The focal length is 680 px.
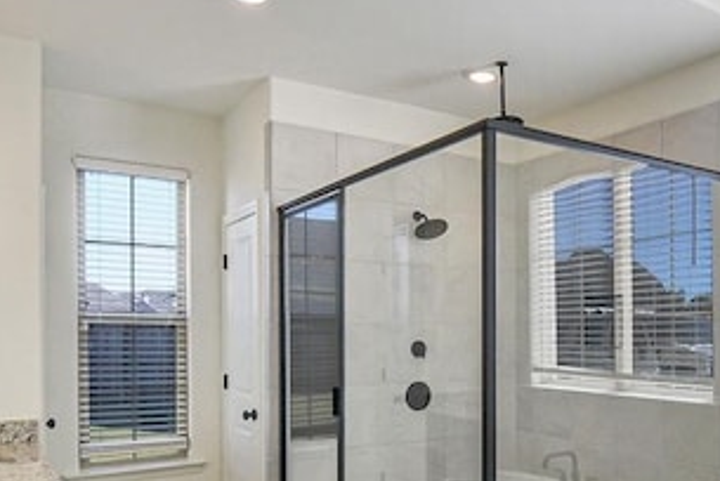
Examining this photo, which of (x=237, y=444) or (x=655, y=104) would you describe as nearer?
(x=655, y=104)

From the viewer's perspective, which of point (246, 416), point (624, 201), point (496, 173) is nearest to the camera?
point (496, 173)

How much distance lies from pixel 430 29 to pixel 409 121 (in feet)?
3.67

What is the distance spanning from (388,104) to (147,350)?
199 cm

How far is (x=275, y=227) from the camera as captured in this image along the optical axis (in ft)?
12.4

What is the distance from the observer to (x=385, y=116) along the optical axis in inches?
158

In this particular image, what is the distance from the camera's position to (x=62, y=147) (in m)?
4.16

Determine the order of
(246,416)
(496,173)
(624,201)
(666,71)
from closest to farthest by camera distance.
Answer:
(496,173) → (624,201) → (666,71) → (246,416)

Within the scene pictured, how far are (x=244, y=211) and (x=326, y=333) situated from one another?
39.7 inches

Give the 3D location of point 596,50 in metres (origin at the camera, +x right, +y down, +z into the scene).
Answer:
(1.09, -0.87, 3.04)

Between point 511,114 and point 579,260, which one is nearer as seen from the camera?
point 579,260

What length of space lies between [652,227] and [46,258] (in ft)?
10.3

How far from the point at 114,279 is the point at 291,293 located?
112cm

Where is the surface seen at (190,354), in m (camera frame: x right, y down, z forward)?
(-0.97, 0.69, 4.33)

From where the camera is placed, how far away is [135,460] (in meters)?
4.16

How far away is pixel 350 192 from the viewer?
3.25 m

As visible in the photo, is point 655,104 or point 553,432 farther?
point 655,104

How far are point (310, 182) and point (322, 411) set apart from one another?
1.22 m

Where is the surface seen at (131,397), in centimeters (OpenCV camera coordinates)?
(-126, 91, 420)

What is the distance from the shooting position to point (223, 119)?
4513mm

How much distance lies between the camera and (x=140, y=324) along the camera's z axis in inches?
167

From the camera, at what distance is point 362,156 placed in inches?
155

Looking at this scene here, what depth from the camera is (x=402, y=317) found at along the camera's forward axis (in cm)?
306
